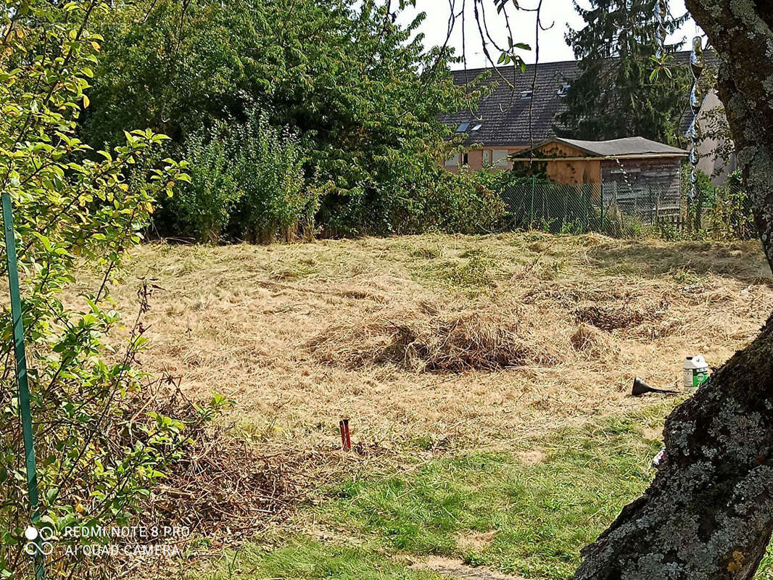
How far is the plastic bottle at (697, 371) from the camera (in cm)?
612.9
